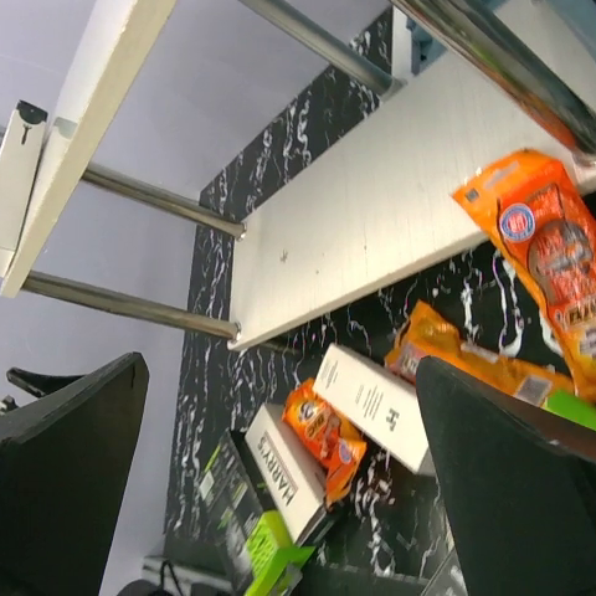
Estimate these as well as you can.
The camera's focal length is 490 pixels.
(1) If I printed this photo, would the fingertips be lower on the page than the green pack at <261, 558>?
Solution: nope
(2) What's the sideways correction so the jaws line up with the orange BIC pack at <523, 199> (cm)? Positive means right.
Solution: 16.8
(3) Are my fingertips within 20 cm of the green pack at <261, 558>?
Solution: nope
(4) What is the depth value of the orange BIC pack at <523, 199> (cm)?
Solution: 33.0
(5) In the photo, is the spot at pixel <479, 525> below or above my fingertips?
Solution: below
